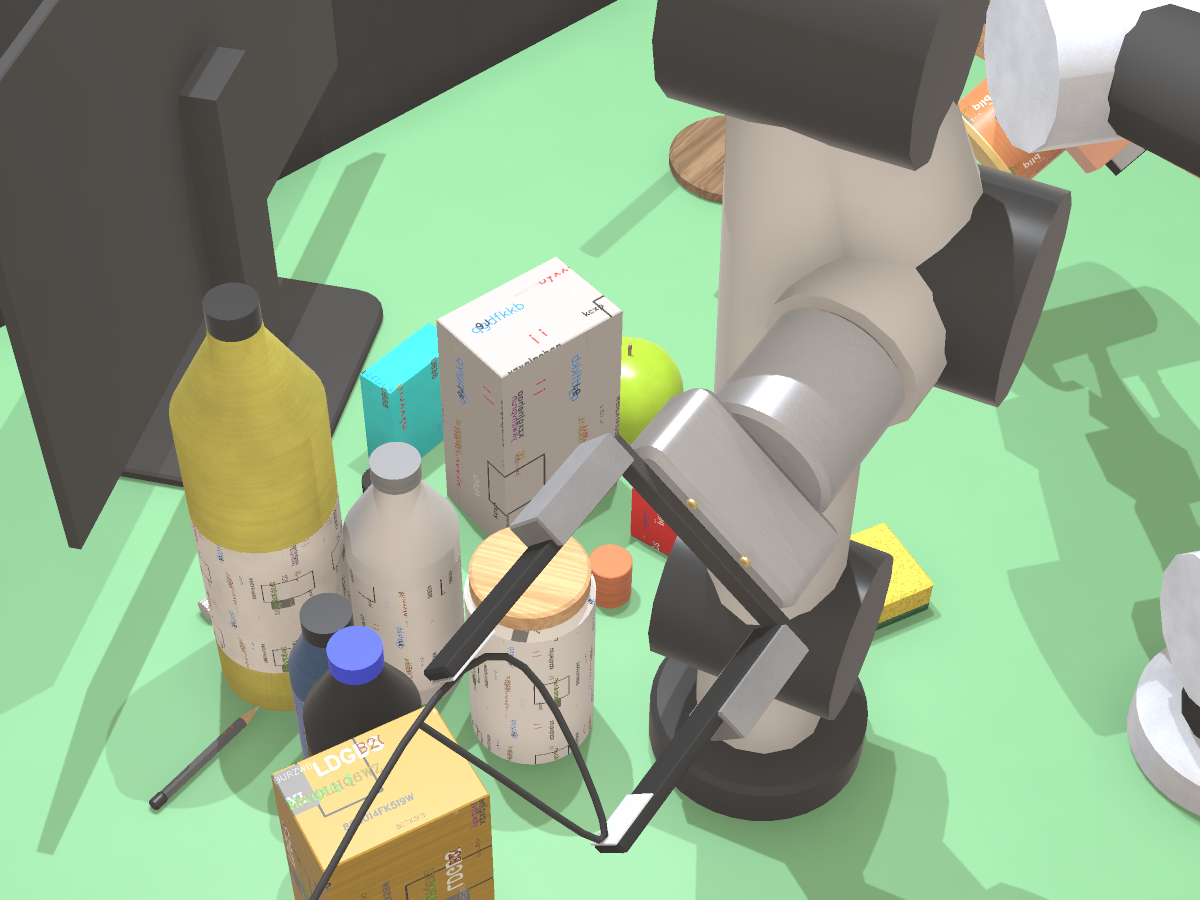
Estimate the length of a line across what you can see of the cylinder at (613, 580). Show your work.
Physical size ≈ 4.1 cm
Edges: (608, 545), (618, 606)
Apparent size = sqrt((618 - 608)^2 + (606 - 545)^2) = 62 px
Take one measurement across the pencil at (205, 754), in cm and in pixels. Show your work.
Physical size ≈ 9.2 cm
Edges: (151, 806), (257, 706)
Apparent size = sqrt((257 - 151)^2 + (806 - 706)^2) = 146 px
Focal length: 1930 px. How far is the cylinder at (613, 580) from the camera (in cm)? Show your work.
Depth = focal length * physical size / apparent size = 1930 * 4.1 / 62 = 127.6 cm
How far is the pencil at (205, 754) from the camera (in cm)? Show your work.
Depth = focal length * physical size / apparent size = 1930 * 9.2 / 146 = 121.6 cm
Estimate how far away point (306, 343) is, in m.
1.44
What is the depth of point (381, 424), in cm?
133.6
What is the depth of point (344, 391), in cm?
140.8
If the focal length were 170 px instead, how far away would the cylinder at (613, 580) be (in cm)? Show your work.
Depth = focal length * physical size / apparent size = 170 * 4.1 / 62 = 11.2 cm
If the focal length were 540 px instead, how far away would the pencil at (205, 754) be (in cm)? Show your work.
Depth = focal length * physical size / apparent size = 540 * 9.2 / 146 = 34.0 cm
